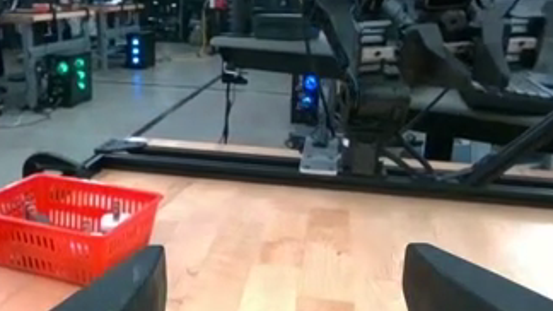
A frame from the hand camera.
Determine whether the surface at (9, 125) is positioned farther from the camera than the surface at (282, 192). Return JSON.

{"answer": true}

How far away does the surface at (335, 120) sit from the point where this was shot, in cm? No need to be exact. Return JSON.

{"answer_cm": 77}

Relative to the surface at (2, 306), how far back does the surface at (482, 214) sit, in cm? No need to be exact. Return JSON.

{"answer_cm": 27}

